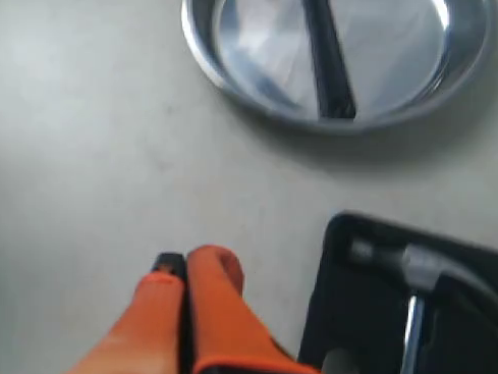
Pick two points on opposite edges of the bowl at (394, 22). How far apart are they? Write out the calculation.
Actual size ≈ 21.6 cm
Edge pixels: (183, 32), (489, 32)
Size in pixels = 489 − 183 = 306 px
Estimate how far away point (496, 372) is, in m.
0.289
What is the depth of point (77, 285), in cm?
36.1
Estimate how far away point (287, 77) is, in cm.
39.9
